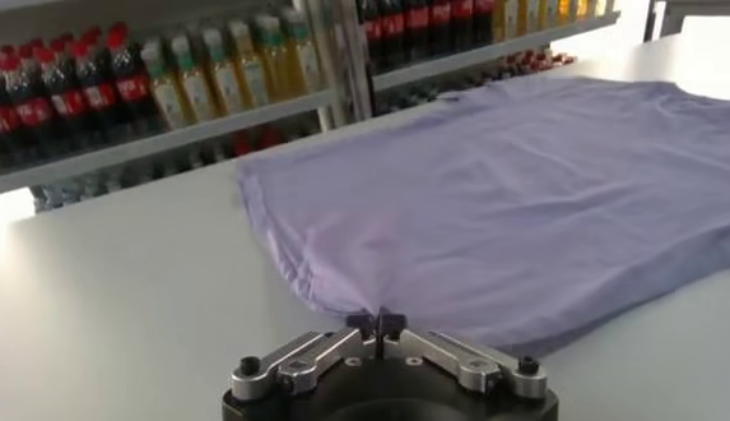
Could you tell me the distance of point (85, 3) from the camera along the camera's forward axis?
3.658ft

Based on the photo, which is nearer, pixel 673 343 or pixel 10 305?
pixel 673 343

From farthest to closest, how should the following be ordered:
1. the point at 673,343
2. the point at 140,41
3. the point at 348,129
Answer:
the point at 140,41, the point at 348,129, the point at 673,343

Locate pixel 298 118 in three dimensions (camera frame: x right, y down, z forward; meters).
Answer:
(-0.208, -0.287, 1.309)

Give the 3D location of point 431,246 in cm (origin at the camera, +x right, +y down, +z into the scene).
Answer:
(5.3, 2.9, 34.2)

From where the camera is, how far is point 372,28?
1105 mm

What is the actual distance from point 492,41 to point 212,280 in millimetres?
1191

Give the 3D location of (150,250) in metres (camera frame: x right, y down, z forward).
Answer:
(-0.215, 0.040, 0.412)

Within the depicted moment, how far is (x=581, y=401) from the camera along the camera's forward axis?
0.724 ft

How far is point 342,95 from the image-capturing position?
106.7cm

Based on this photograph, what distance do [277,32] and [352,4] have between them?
209mm

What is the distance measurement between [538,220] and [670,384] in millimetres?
155

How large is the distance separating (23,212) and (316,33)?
1.04 metres

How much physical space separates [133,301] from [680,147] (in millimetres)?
536

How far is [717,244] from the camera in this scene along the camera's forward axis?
0.987ft

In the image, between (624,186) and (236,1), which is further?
(236,1)

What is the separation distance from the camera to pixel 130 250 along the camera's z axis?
41.8cm

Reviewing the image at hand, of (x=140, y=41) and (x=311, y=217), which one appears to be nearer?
(x=311, y=217)

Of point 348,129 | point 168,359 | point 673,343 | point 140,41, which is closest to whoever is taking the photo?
point 673,343

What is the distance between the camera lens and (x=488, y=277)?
0.30 metres

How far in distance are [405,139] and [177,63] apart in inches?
28.66

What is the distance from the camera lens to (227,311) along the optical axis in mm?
321

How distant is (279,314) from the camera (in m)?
0.31
